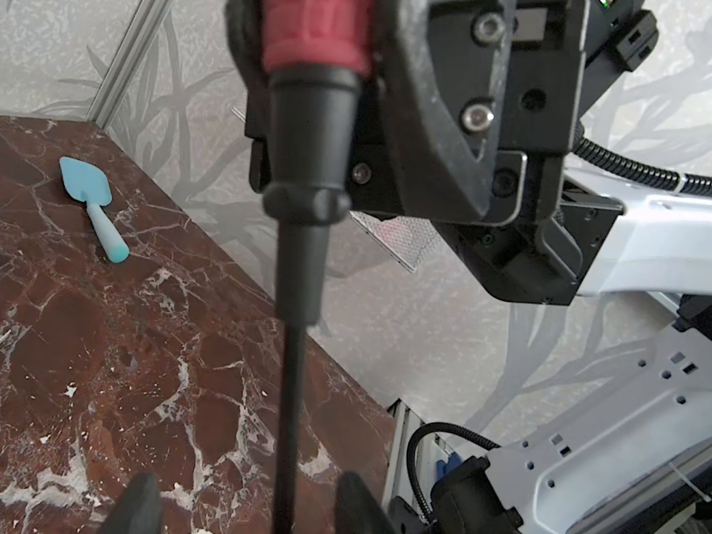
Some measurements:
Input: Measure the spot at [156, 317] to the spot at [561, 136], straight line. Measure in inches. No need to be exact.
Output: Roughly 19 in.
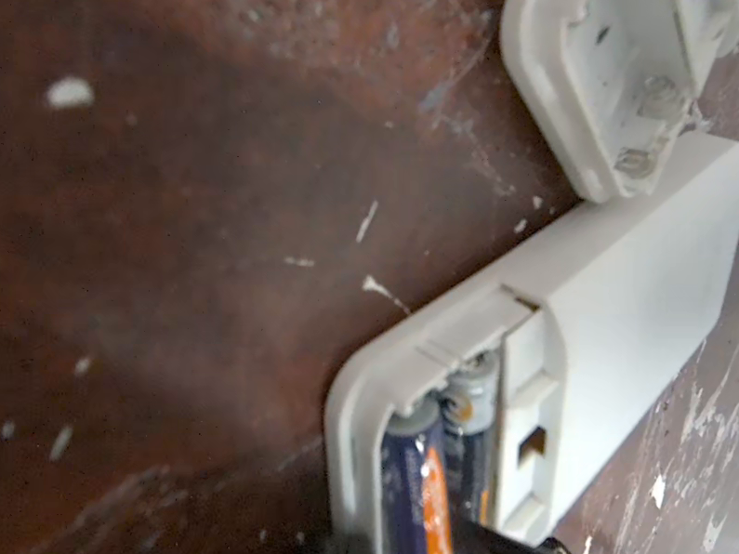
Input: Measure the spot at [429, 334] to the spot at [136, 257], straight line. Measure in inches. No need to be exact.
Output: Roughly 2 in.
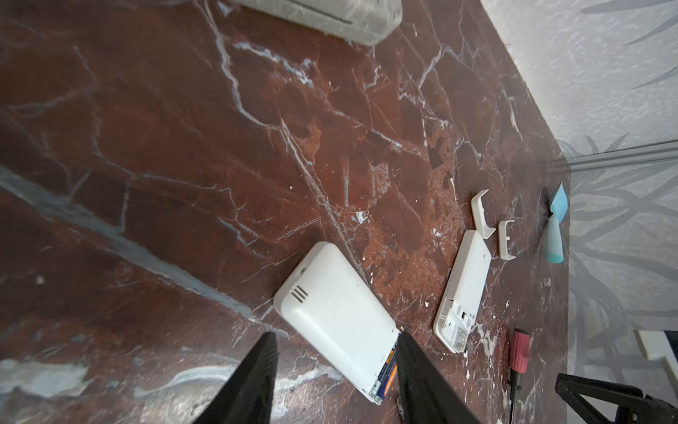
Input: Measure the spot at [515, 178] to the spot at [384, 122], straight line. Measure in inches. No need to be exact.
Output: Roughly 13 in.
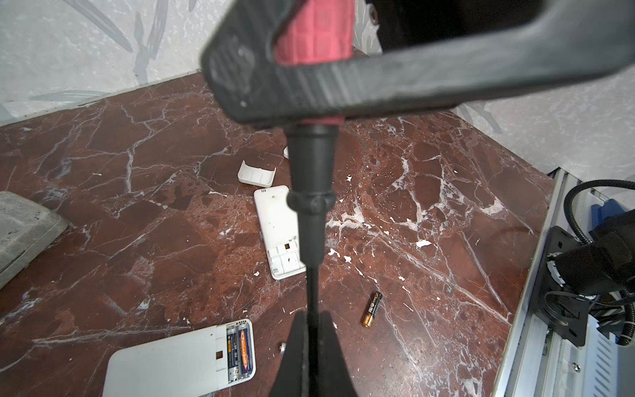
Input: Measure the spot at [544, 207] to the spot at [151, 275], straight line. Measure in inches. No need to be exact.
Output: Roughly 28 in.
